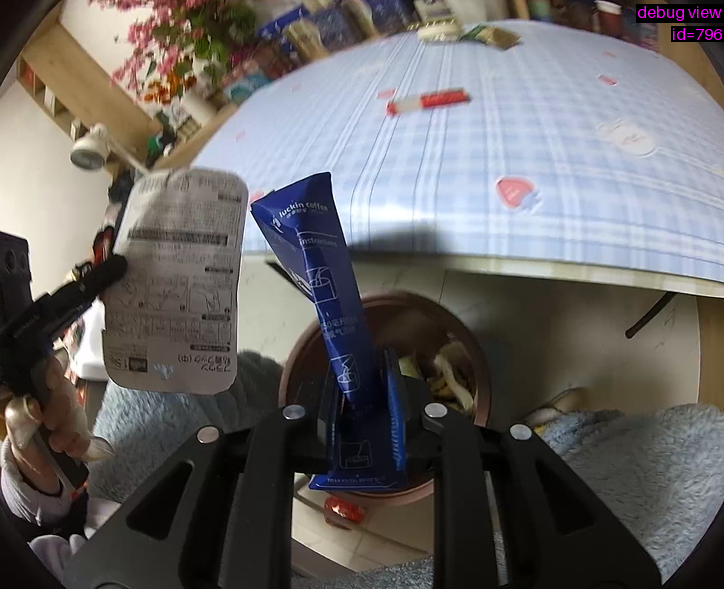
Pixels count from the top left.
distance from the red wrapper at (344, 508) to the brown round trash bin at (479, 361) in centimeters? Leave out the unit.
46.9
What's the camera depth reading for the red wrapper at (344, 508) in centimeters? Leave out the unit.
46.4
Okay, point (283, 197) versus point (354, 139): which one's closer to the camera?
point (283, 197)
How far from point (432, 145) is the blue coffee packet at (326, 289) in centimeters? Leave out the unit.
17.6
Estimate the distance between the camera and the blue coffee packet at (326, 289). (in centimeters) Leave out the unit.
10.1
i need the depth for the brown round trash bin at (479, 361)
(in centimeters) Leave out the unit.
26.4
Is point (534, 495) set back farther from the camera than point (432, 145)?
no
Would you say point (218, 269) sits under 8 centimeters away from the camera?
no
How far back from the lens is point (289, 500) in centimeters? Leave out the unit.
5.1
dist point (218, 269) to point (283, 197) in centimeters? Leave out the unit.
10.5
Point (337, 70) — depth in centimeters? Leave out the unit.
42.0
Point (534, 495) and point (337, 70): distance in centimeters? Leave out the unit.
61.6
